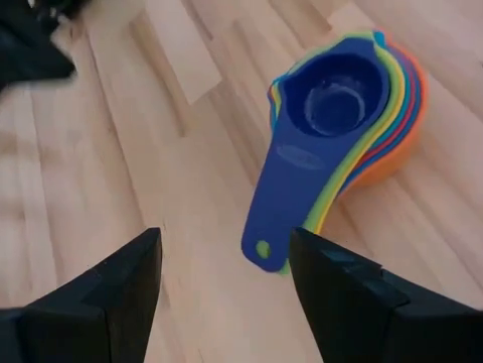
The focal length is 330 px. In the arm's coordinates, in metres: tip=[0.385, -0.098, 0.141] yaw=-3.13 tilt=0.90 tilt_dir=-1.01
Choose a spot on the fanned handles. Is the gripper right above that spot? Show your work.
Fanned handles: at (283, 218)
Going straight down, the gripper lands at: (330, 274)
Offset right in the image ≈ -0.006 m
Offset up in the image ≈ 0.024 m
Image right, in the arm's axes = (cos(yaw), sin(yaw)) = (cos(-3.13), sin(-3.13)) = (-1.000, -0.012)
Image up, in the arm's axes = (-sin(yaw), cos(yaw)) = (0.012, -1.000)
Move = offset right × image right + offset up × image up = -0.006 × (-1.000, -0.012) + 0.024 × (0.012, -1.000) = (0.006, -0.024) m
New position = tip + move = (0.385, -0.098) + (0.006, -0.024) = (0.391, -0.122) m
Length of the move = √(0.006² + (-0.024)²) = 0.025 m
Lined up (within 0.02 m)? 0.025 ≥ 0.02, so no
